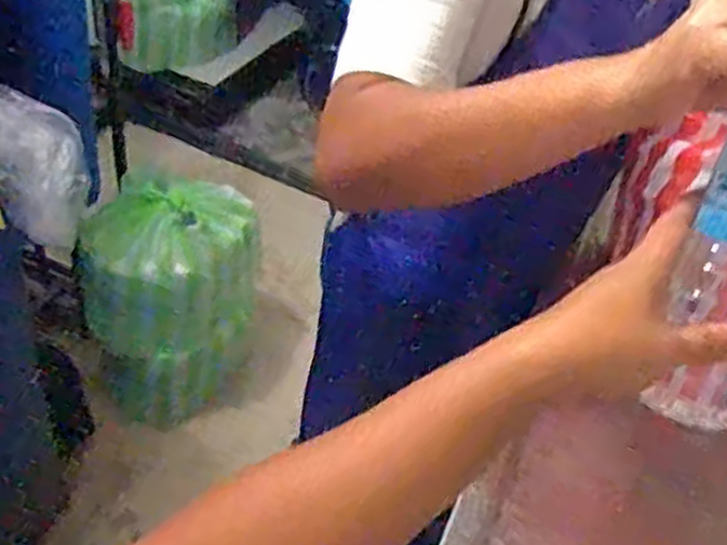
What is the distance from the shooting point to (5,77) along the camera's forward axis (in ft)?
4.086

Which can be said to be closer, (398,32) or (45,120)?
(398,32)

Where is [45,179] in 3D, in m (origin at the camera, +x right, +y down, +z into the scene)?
(-0.423, -0.123, 1.083)

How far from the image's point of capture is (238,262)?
5.365 feet

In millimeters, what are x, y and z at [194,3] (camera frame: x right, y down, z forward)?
(-476, -752, 2315)

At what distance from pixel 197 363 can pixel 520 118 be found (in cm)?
123.7

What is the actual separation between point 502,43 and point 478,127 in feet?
0.695

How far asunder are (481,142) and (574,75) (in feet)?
0.256

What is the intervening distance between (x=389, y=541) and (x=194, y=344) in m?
1.273

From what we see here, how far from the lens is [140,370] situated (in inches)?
59.41

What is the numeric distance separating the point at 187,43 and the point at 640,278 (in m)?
2.180

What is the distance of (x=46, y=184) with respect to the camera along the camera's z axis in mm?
1086

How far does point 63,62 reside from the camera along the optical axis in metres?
1.355

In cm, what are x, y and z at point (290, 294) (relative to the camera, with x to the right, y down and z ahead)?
(-17.2, 5.0, 189.0)

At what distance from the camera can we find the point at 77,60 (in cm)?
138.4

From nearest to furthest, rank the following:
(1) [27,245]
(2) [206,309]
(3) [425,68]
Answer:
(3) [425,68]
(1) [27,245]
(2) [206,309]

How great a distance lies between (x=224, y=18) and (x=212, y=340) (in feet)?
3.860

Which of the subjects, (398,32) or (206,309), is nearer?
(398,32)

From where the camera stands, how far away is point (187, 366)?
63.57 inches

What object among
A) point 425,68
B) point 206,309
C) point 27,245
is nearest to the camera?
point 425,68

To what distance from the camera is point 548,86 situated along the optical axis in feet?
1.649

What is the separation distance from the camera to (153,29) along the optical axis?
227.9 cm
